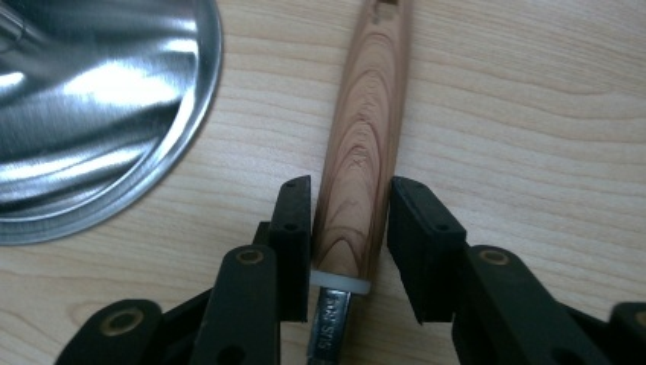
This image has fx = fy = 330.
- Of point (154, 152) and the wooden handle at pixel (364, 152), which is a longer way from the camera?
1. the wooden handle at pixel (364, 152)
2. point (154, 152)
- 2. point (154, 152)
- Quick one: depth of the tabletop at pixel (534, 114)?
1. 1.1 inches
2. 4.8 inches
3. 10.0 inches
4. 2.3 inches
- 2. 4.8 inches
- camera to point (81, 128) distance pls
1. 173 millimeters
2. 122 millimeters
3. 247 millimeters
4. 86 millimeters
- 2. 122 millimeters
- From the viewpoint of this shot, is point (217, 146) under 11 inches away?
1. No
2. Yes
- 2. Yes
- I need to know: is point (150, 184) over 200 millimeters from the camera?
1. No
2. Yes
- 1. No
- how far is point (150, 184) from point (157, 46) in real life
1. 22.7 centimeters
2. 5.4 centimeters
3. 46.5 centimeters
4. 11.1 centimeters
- 2. 5.4 centimeters
